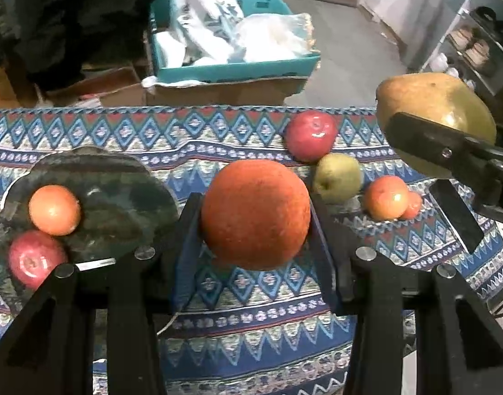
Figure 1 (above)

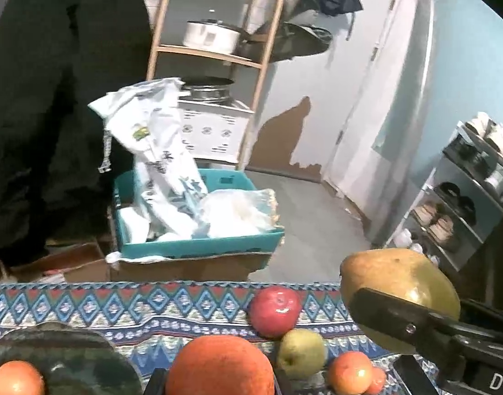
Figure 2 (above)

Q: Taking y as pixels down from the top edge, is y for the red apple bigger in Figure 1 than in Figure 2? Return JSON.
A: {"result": "no"}
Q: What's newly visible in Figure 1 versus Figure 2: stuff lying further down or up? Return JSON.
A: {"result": "down"}
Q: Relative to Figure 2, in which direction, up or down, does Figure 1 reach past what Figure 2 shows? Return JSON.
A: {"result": "down"}
